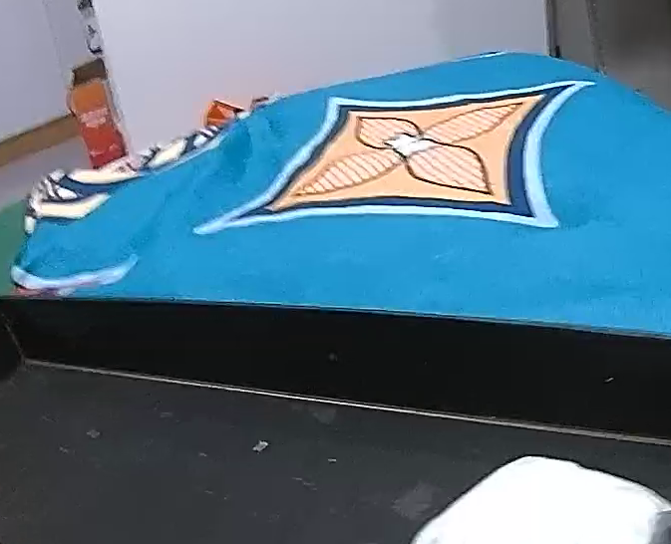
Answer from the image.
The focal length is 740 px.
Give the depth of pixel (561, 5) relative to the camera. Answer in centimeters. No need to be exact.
145
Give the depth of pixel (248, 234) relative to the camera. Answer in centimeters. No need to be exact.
38
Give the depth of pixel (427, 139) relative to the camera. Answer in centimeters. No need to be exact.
42
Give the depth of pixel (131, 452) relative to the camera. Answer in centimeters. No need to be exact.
24
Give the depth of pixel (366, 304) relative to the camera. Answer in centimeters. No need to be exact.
29
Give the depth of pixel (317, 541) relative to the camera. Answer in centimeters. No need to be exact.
19
